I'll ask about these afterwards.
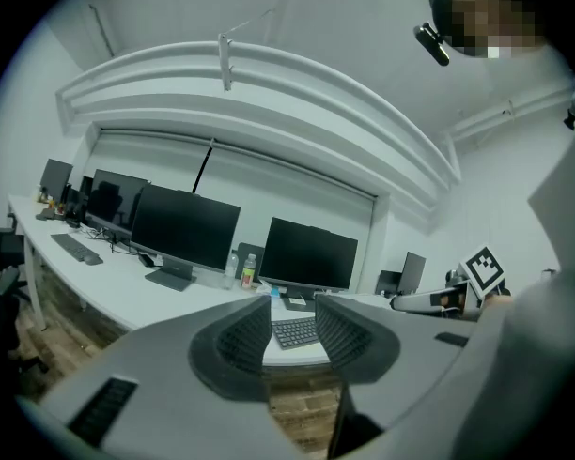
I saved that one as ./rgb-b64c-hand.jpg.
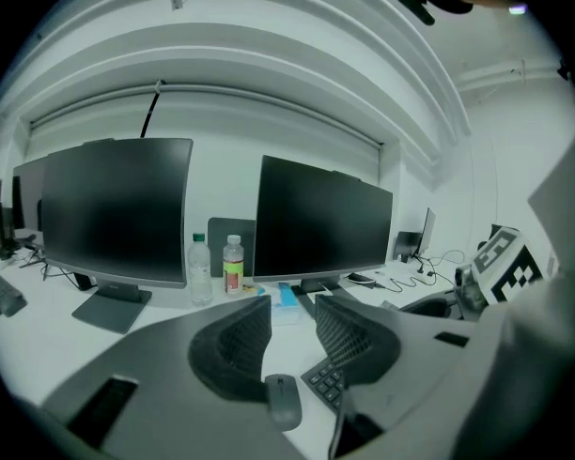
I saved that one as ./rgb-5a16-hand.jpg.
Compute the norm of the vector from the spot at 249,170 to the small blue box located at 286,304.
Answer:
around 69.8 centimetres
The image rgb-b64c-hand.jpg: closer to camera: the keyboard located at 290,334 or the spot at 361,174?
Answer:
the keyboard located at 290,334
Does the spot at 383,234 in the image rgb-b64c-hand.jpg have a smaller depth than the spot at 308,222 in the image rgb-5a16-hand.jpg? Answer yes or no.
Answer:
no
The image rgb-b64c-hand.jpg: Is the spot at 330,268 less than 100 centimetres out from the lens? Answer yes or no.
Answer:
yes
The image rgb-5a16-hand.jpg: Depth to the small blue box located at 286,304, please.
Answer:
around 34.4 centimetres
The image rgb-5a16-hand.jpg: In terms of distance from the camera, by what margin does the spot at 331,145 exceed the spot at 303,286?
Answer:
around 40.7 centimetres
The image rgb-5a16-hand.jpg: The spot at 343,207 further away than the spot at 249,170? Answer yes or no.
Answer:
no
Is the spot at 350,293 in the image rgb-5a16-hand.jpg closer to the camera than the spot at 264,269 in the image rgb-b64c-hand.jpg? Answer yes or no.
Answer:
yes
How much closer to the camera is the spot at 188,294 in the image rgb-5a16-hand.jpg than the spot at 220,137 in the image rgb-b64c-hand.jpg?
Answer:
62.6 centimetres
